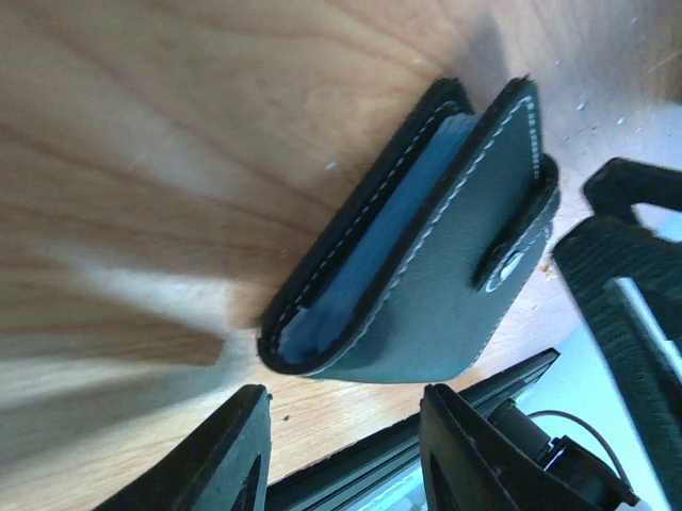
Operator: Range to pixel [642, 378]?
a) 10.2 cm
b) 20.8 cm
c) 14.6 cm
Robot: a) 10.2 cm
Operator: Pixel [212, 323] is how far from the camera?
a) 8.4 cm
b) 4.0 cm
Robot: a) 8.4 cm
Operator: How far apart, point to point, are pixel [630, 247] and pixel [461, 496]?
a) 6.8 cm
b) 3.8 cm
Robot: a) 6.8 cm
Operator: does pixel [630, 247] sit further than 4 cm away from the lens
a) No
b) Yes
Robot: b) Yes
